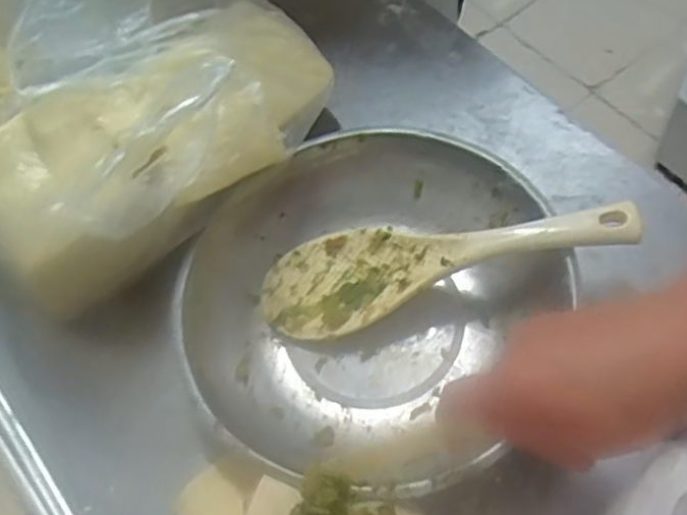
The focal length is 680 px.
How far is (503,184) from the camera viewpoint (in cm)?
46.8

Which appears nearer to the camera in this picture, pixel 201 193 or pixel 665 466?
pixel 665 466

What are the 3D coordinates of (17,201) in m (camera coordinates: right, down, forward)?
(-0.205, -0.035, 0.431)

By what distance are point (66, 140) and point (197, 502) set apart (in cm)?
24.7

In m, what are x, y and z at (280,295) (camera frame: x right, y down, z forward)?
(-0.045, 0.027, 0.489)

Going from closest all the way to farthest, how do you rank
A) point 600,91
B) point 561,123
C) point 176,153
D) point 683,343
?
point 683,343, point 176,153, point 561,123, point 600,91

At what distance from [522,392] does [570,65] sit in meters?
1.55

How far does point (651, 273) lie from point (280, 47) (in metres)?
0.30

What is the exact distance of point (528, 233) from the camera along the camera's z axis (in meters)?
0.43

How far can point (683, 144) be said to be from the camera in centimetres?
131.9

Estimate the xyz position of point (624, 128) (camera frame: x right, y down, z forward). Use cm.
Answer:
(63.2, -29.0, 152.1)

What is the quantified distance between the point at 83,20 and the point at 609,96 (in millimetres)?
1345

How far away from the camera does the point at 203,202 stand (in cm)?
45.1

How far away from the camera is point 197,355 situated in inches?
17.37

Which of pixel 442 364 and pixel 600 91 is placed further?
pixel 600 91

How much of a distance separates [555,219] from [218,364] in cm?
23.7

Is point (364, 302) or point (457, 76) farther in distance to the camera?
point (457, 76)

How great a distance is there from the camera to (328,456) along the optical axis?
42.5 cm

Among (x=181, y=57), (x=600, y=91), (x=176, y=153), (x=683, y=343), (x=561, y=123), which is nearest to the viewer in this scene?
(x=683, y=343)

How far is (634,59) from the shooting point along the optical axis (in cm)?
163.7

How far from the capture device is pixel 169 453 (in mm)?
455

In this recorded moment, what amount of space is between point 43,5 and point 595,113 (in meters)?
1.34

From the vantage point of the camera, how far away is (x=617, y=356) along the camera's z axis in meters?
0.29
